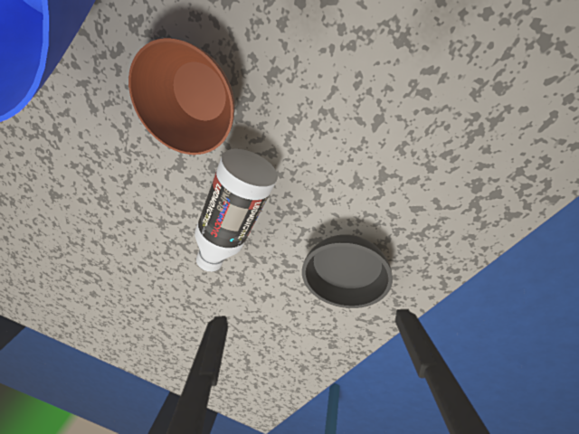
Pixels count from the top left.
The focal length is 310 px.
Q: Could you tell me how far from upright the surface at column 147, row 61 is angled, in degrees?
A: 22
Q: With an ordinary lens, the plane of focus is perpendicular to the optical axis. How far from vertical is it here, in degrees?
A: 54
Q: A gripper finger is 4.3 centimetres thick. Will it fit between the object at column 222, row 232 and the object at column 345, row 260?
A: Yep.
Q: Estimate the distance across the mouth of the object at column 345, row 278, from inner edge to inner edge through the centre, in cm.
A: 8.5
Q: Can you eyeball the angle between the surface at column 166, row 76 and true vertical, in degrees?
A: 38
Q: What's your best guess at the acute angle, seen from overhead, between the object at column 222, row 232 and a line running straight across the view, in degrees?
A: 65
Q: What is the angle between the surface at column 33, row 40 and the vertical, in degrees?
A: 28
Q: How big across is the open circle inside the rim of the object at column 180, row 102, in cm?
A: 8.4
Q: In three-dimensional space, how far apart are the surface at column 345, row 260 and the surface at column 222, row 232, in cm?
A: 13.6
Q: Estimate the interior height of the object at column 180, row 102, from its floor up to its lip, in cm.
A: 3.3
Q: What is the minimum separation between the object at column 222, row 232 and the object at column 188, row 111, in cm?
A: 0.9
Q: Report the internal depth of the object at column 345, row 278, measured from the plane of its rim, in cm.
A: 2.1
